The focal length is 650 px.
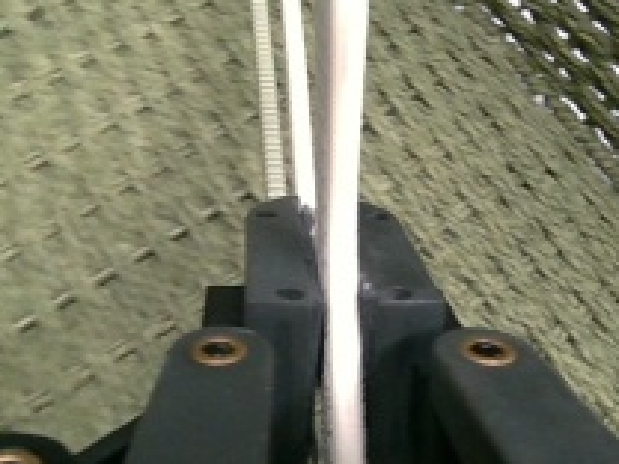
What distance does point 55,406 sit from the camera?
0.605 ft

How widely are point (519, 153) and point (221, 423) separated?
0.643ft

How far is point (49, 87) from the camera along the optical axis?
0.22 meters

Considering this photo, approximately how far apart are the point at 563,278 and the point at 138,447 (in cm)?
19.1

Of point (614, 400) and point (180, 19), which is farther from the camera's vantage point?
point (180, 19)

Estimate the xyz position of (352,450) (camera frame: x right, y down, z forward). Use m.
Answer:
(0.005, 0.028, 0.081)

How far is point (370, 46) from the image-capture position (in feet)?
0.79

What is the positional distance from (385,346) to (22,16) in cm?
20.2

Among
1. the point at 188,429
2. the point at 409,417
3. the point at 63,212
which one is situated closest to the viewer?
the point at 188,429

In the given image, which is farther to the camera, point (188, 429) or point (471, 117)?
point (471, 117)

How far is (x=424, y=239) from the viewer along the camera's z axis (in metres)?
0.22

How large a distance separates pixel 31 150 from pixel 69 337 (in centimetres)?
6.5

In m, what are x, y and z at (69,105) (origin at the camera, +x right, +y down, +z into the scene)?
(-0.082, -0.043, 0.218)

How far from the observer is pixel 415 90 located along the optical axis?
0.780 feet

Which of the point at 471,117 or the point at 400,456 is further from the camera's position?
the point at 471,117

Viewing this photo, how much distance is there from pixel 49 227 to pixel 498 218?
15.0 cm

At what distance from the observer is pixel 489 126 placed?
0.24 m

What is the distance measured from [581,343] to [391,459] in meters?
0.15

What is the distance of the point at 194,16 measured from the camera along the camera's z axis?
9.33 inches

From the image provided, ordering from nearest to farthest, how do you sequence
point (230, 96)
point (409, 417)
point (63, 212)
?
point (409, 417), point (63, 212), point (230, 96)

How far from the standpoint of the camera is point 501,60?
0.25 meters

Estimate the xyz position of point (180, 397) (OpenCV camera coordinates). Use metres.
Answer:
(-0.014, 0.018, 0.067)

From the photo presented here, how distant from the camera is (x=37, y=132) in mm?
213
